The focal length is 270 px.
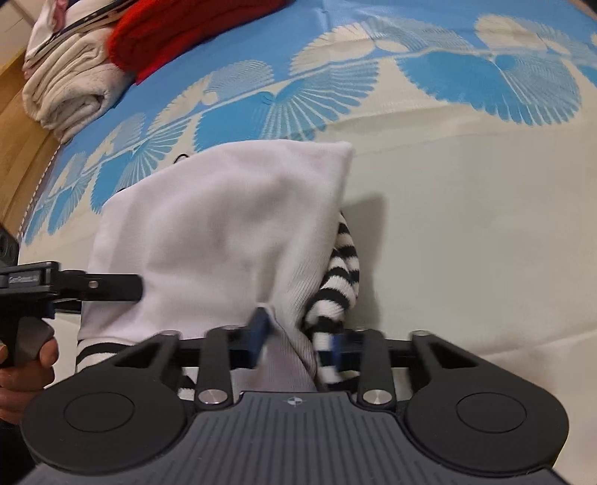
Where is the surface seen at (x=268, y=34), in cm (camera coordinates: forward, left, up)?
(47.0, 5.7, 46.3)

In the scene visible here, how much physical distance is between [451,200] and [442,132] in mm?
78

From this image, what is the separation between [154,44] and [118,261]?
2.738 ft

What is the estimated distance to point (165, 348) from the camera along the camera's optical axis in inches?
2.82

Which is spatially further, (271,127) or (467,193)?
(271,127)

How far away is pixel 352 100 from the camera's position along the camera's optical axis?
0.928ft

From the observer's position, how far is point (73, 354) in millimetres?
303

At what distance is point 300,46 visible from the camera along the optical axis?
390 millimetres

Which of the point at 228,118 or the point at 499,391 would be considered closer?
the point at 499,391

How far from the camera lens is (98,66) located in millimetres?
636

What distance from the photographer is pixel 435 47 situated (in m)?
0.28

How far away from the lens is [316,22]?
422mm

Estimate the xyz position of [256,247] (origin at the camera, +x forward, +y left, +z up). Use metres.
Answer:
(0.147, 0.020, 0.002)

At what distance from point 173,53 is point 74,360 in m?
0.85

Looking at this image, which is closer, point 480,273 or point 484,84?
point 480,273

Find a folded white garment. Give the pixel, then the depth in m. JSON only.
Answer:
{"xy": [224, 224], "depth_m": 0.148}

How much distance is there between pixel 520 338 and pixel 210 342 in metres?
0.19

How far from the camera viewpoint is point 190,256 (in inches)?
5.88

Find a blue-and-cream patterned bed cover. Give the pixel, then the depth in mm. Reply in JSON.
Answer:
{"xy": [466, 209], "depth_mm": 187}
